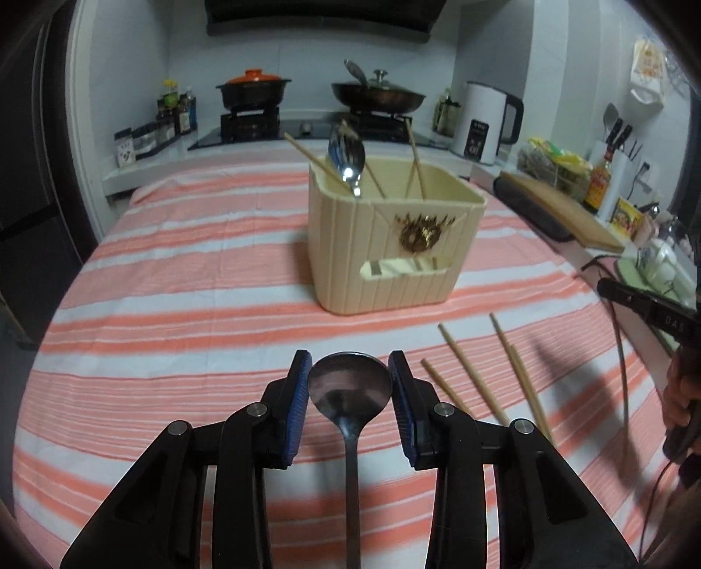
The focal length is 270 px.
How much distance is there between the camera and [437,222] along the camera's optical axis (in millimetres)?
212

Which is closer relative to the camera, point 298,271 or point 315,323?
point 315,323

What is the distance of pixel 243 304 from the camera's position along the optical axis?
26.7 cm

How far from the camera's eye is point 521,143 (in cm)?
69.7

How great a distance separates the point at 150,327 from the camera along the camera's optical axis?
227 millimetres

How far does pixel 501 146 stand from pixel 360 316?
89.0cm

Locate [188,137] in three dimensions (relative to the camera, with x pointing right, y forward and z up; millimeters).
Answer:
(-563, 723, 539)

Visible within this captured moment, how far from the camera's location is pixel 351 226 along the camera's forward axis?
0.202 metres

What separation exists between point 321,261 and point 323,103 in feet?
3.412

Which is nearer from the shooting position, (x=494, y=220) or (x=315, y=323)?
(x=315, y=323)

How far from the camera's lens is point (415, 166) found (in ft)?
0.980

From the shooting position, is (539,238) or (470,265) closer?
(470,265)

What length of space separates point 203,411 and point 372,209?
20.6 centimetres

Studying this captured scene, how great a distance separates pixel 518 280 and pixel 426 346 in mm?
206

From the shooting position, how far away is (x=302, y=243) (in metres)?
0.353

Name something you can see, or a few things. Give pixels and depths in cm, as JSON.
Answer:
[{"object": "metal spoon", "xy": [348, 164], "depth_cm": 26.8}, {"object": "cream ribbed utensil holder", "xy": [386, 245], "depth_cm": 22.1}]

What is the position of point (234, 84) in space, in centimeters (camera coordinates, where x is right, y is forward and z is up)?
(-33.5, 57.4, 60.3)

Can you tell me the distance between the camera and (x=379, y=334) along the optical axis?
255 mm
